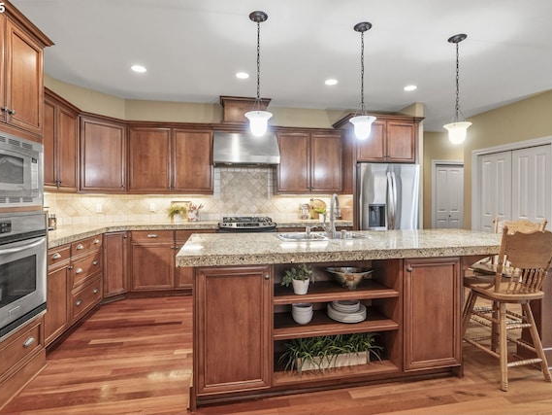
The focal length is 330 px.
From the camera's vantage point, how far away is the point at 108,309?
365 cm

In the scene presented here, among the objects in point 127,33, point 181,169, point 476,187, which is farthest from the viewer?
point 476,187

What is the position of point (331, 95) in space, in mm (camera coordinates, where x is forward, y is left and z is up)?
(4423, -747, 1511)

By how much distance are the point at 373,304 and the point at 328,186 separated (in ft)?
8.73

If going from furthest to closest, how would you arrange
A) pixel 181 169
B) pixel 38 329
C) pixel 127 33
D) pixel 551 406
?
pixel 181 169 > pixel 127 33 > pixel 38 329 > pixel 551 406

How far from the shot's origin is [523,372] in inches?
92.1

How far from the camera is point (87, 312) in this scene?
3360 mm

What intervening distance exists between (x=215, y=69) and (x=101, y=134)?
1.71 metres

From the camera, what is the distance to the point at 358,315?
86.0 inches

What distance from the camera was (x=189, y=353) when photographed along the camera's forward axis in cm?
261

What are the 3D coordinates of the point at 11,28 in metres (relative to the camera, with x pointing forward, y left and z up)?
(2.03, 1.67, 1.13)

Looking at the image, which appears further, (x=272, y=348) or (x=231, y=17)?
(x=231, y=17)

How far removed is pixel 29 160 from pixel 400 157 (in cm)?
426

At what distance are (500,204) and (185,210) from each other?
4.76 metres

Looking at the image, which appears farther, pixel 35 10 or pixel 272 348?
pixel 35 10

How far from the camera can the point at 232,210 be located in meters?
4.88

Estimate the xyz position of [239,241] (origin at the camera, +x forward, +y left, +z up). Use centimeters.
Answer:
(236, 27, -25)

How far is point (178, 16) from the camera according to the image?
255 cm

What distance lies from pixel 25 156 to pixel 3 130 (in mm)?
210

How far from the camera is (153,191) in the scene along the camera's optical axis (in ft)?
14.4

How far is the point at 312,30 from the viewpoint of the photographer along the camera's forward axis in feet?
9.12

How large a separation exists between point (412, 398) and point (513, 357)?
3.68 feet

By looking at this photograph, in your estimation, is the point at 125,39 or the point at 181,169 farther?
the point at 181,169
